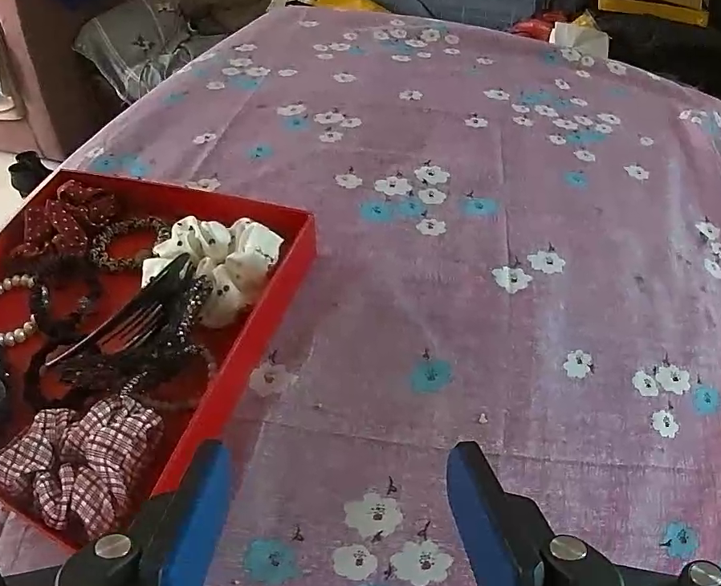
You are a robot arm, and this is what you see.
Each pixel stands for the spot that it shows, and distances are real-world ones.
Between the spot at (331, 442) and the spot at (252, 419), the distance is 4 cm.
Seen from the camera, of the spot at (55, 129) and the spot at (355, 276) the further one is the spot at (55, 129).
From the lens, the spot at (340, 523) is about 22 cm away.
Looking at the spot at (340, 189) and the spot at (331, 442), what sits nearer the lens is the spot at (331, 442).
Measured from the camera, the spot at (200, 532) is 9 cm away.
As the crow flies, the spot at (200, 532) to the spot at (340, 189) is 32 cm.
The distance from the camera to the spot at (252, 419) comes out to 25 cm.
